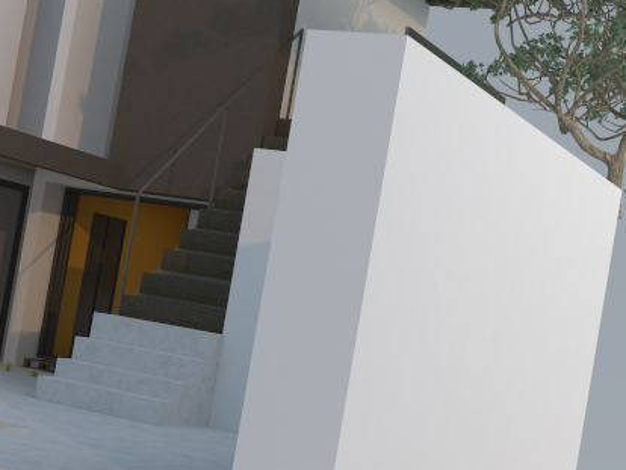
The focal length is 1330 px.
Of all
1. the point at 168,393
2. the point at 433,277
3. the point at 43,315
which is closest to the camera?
the point at 433,277

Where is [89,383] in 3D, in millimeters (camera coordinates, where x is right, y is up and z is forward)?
(-1753, -1164, 10406)

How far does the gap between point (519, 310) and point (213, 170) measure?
6066 millimetres

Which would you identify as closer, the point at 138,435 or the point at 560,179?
the point at 560,179

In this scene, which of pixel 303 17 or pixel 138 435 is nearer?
pixel 138 435

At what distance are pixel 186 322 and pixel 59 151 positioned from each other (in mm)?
2827

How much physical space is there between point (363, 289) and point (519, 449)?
2819 mm

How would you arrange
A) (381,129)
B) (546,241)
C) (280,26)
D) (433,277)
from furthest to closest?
1. (280,26)
2. (546,241)
3. (433,277)
4. (381,129)

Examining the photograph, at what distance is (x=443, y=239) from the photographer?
21.3 ft

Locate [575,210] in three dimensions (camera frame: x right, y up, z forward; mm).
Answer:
(1664, 151, 8541)

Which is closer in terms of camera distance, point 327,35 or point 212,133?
point 327,35

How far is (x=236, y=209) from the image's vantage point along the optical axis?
484 inches

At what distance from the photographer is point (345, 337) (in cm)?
574

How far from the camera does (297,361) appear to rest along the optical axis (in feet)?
19.1

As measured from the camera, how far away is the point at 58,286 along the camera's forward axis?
586 inches

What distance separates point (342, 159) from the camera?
5852 mm

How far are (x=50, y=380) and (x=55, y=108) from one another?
5061 millimetres

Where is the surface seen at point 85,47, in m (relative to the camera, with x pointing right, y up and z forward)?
(-2.54, 2.09, 14.91)

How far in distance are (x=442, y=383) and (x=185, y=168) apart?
713 cm

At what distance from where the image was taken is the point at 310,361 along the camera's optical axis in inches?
228

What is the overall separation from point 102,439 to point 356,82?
3.54m

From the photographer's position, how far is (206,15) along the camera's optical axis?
44.5 ft

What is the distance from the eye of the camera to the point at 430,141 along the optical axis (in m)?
6.18
